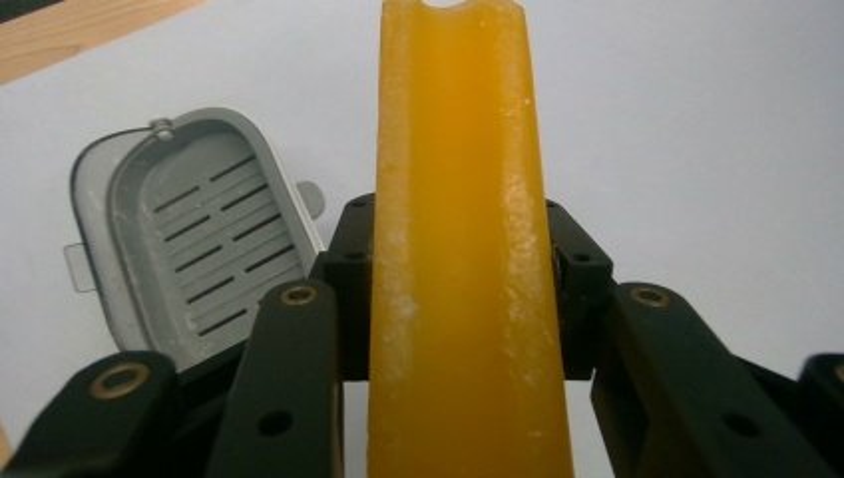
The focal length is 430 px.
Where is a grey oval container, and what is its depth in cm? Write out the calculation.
Location: (198, 228)
Edge pixels: (92, 270), (304, 200)
Apparent span = sqrt((304 - 92)**2 + (270 - 200)**2) = 223 px
Physical span ~ 9.5 cm
Depth = focal length * physical span / apparent span = 430 * 9.5 / 223 = 18.3 cm
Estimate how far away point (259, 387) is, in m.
0.06
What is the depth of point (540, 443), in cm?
6.8
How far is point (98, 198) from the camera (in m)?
0.20
